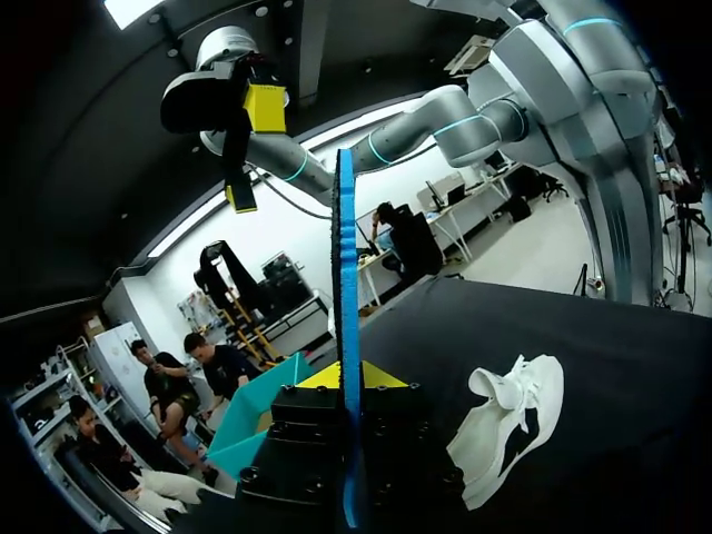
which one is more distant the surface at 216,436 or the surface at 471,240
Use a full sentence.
Between the surface at 471,240 and the surface at 216,436, the one that lies farther from the camera is the surface at 471,240.
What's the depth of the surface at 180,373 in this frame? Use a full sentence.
The picture puts the surface at 180,373 at a depth of 1.69 metres.
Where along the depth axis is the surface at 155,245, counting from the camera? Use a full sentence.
The z-distance from the camera to the surface at 155,245 is 2.36 metres.
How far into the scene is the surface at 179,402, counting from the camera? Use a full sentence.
From where the picture was taken, the surface at 179,402 is about 1.38 metres away.
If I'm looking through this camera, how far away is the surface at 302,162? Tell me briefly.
The camera depth at the surface at 302,162 is 0.50 metres.
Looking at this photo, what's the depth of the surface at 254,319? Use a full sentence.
The estimated depth of the surface at 254,319 from the camera is 2.41 metres.
